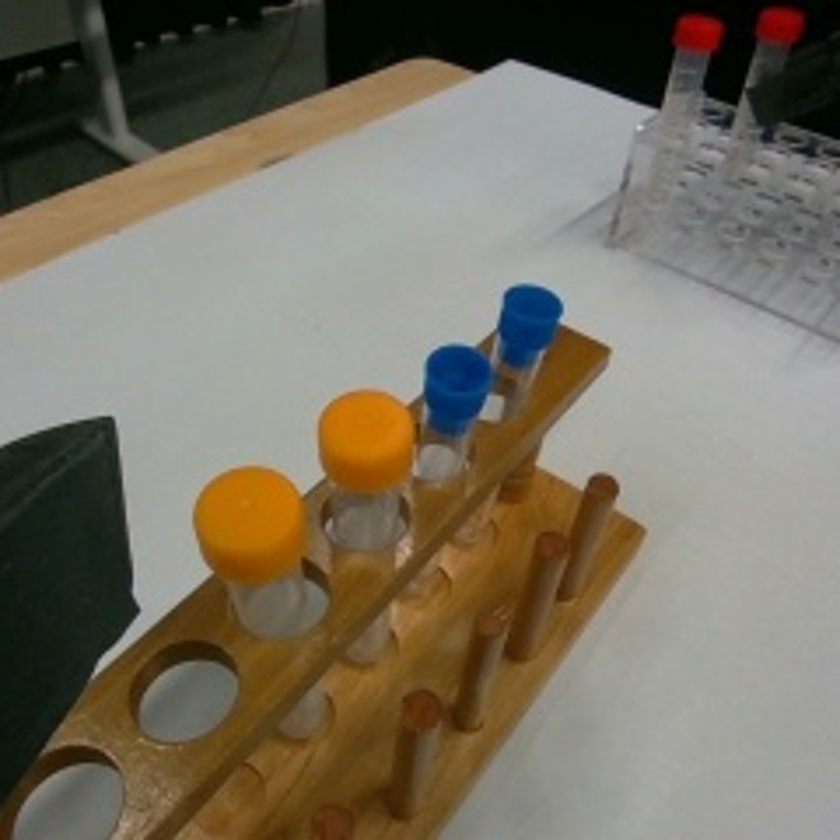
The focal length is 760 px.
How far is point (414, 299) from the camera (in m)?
0.407
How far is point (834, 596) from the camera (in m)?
0.286
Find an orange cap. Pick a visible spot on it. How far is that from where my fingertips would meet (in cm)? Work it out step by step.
Where the fingertips would meet: pixel (484, 471), depth ≈ 11.4 cm
Orange cap: pixel (246, 509), depth ≈ 14.5 cm
Forward = object depth - fingertip depth = 14.5 - 11.4 = 3.1 cm
Right of the fingertips ≈ -4.3 cm
Down from the fingertips ≈ 0.9 cm
Distance = sqrt(forward^2 + right^2 + down^2) = sqrt(3.1^2 + (-4.3)^2 + 0.9^2) = 5.4 cm
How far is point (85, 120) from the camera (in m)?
1.812
